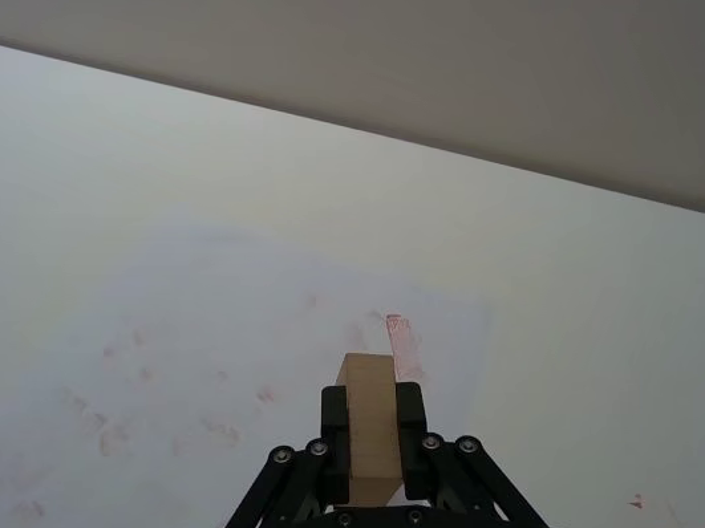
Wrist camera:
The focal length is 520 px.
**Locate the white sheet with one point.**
[238, 333]

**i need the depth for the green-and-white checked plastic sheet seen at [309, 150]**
I can't spot any green-and-white checked plastic sheet.

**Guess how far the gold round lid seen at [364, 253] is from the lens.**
I can't tell, because I don't see any gold round lid.

